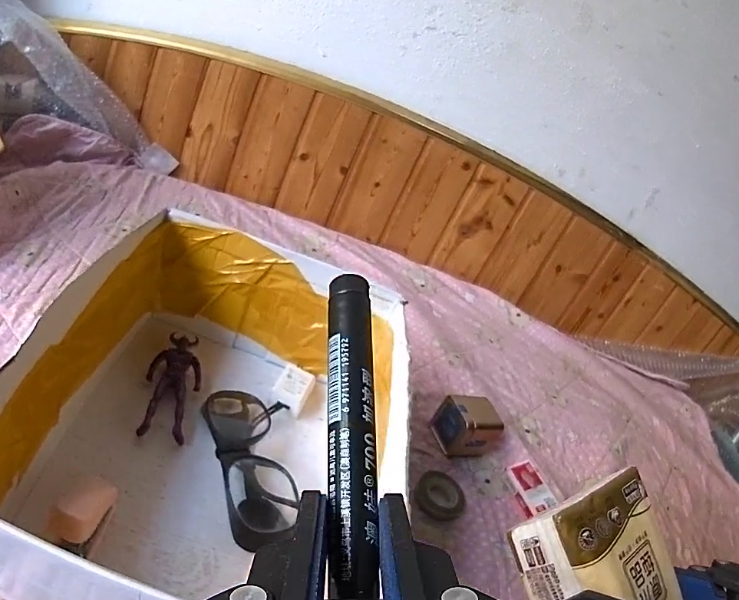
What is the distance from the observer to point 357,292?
0.154m

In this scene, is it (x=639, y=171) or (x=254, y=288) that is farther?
(x=639, y=171)

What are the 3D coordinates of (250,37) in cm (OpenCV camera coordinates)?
(-17.4, -41.5, 64.0)

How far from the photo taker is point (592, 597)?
9.8 cm

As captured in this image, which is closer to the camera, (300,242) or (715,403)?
(300,242)

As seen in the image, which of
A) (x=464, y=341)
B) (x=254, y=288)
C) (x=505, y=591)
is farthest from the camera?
(x=464, y=341)

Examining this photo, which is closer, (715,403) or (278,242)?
(278,242)

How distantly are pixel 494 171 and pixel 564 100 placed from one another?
170 mm

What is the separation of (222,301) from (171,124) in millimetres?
450

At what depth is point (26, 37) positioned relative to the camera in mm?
492

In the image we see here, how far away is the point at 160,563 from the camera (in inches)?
9.64

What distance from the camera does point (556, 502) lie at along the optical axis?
16.70 inches

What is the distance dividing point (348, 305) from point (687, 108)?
0.813 metres

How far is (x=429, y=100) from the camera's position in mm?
682

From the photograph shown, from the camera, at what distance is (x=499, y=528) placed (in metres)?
0.392

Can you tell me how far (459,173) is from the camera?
28.79 inches

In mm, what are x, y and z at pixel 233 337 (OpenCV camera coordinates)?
(-130, 34, 442)

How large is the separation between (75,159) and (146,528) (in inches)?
24.58

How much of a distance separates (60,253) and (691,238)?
99.8cm

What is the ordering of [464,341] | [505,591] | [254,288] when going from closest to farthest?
[505,591] < [254,288] < [464,341]

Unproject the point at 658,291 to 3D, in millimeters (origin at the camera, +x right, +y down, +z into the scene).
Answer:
(557, -40, 799)

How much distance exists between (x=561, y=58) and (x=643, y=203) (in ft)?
0.948

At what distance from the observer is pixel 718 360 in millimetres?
846
